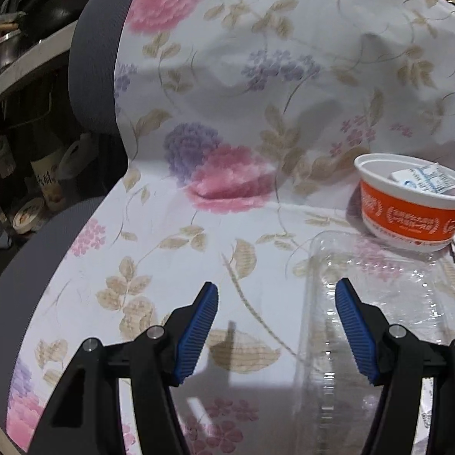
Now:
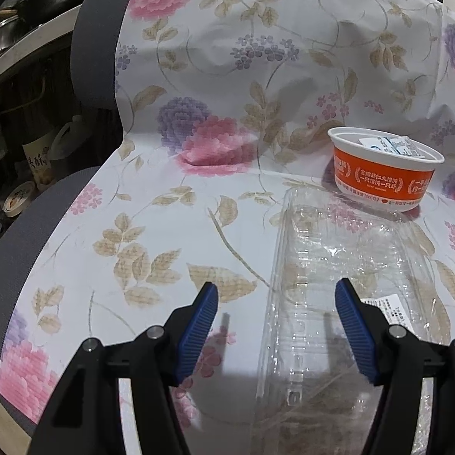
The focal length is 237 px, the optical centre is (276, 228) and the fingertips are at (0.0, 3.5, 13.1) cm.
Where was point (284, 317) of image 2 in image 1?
[312, 391]
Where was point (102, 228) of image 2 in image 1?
[106, 275]
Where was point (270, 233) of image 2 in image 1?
[294, 287]
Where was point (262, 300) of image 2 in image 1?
[287, 372]
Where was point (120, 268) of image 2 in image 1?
[126, 326]
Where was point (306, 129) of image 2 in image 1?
[330, 157]
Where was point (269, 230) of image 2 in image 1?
[292, 282]
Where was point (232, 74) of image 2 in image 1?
[244, 96]
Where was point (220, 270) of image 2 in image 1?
[238, 334]
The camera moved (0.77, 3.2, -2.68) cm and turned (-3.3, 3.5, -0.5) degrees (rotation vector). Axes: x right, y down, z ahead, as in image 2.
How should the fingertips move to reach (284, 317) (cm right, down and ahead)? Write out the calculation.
Same point in image 1: (312, 391)
Lens distortion: too large to triangulate
Estimated depth ≈ 15.5 cm
Right of the camera ≈ 0.6 cm
Down from the camera ≈ 6.1 cm
From the fingertips = (right, down, depth) − fingertips = (0.6, 6.1, 15.5) − (0.0, 3.5, 13.1) = (0.6, 2.6, 2.4) cm
Between the fingers? no
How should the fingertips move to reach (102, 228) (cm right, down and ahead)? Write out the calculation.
Same point in image 1: (106, 275)
Lens distortion: too large to triangulate
Estimated depth ≈ 19.4 cm
Right of the camera ≈ -17.7 cm
Down from the camera ≈ 0.0 cm
From the fingertips = (right, down, depth) − fingertips = (-17.7, 0.0, 19.4) − (0.0, 3.5, 13.1) = (-17.7, -3.5, 6.3) cm
Between the fingers? no
